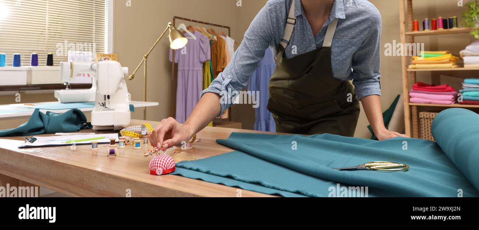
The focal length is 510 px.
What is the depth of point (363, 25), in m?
1.88
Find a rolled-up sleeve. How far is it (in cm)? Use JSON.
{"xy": [243, 60], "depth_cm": 181.4}
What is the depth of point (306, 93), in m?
2.10
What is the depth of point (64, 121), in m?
1.90
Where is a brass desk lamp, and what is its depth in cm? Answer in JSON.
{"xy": [174, 44], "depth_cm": 309.3}
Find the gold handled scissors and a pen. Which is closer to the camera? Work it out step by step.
Gold handled scissors: pixel (376, 167), depth ≈ 135.3 cm
Pen: pixel (86, 140), depth ≈ 172.1 cm
Depths: 135.3 < 172.1
Closer to the camera: gold handled scissors
